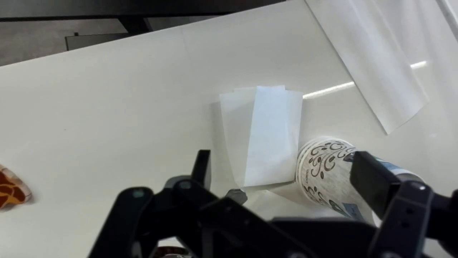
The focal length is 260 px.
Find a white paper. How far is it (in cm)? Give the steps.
Pixel: (350, 18)
Endpoints: (346, 67), (394, 38)
Size in the image = sqrt((394 - 346)**2 + (67 - 38)**2) = 56 px
Actual size ~ 7.9 cm
Depth = focal length * actual size / size in the image = 260 * 7.9 / 56 = 36.7 cm
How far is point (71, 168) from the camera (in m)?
0.299
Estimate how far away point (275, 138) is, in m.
0.300
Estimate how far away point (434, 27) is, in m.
0.363
